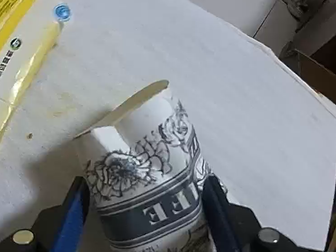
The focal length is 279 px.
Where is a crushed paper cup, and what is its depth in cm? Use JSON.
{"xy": [148, 191], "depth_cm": 9.4}
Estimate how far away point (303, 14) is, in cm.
99.5
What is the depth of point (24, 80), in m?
0.121
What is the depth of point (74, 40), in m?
0.163
